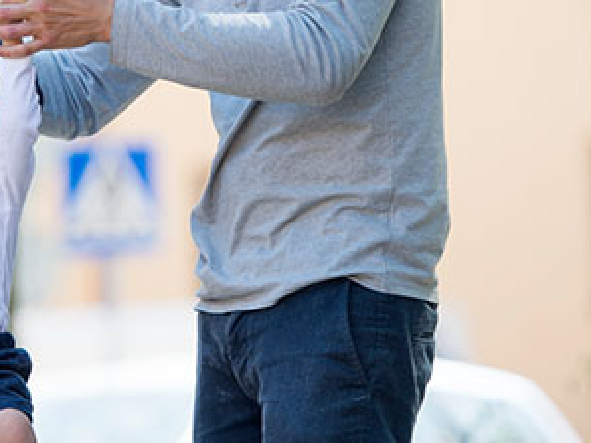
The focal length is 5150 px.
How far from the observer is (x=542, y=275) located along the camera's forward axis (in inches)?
2008

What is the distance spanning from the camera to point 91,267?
171 ft

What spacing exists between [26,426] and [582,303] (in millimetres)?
42681

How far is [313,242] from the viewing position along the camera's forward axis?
7.71m

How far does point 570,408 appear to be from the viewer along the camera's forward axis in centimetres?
4771

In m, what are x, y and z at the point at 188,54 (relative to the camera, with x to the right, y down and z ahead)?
(-0.15, -0.24, 7.36)

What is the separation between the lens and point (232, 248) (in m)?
7.99

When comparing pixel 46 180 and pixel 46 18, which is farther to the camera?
pixel 46 180

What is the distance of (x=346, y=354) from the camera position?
7570mm

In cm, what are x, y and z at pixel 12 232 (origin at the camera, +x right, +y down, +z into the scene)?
(-46, 2, 847)

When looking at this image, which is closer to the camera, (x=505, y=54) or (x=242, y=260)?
(x=242, y=260)

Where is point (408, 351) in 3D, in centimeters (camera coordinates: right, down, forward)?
(17, 19, 773)

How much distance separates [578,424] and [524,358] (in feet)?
12.9

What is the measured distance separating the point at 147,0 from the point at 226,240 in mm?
701

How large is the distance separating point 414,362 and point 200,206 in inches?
22.1

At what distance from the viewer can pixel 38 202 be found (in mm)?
50667

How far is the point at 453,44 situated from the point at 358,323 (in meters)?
44.2

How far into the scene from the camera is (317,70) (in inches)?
289

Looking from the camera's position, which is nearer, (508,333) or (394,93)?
(394,93)

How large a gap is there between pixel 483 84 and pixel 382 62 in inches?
1733

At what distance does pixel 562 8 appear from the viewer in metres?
51.6
